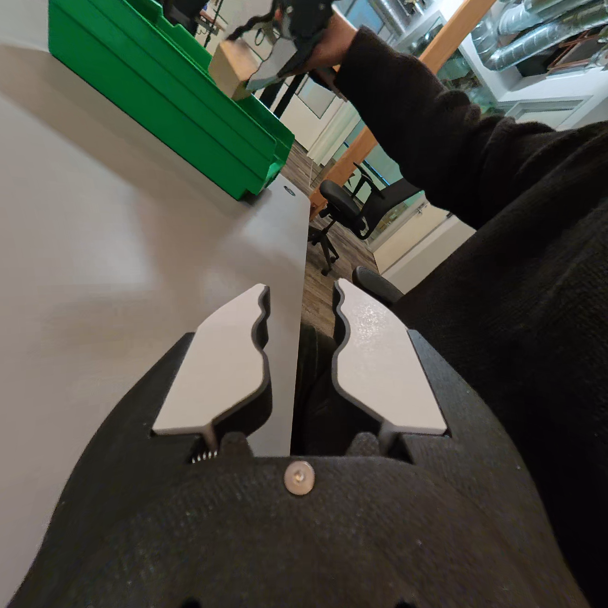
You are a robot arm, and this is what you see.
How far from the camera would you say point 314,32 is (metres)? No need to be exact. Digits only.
0.35
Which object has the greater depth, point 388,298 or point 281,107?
point 281,107
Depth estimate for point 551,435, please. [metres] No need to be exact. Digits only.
0.17
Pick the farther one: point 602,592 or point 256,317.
point 602,592
